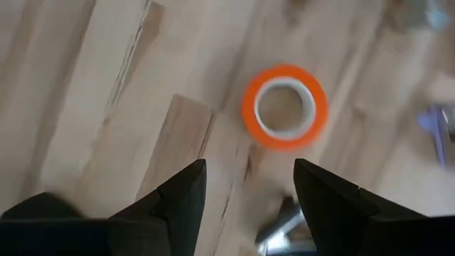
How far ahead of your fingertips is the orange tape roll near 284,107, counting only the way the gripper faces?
Roughly 89 millimeters.
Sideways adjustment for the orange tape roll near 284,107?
Right 33 millimeters.
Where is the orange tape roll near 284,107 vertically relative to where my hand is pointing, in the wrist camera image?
Up 5 millimeters.
